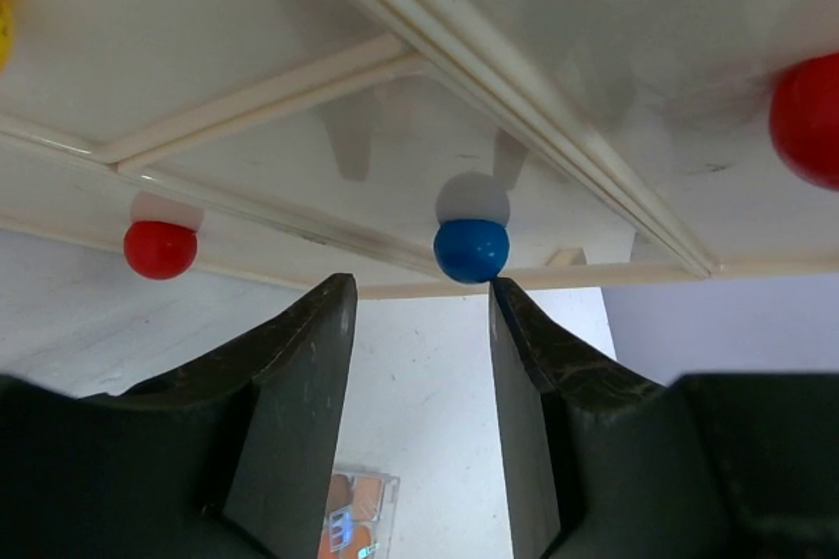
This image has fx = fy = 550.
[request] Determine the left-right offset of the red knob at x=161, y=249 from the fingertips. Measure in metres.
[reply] Left by 0.071 m
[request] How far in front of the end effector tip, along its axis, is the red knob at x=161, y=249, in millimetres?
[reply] Around 8 mm
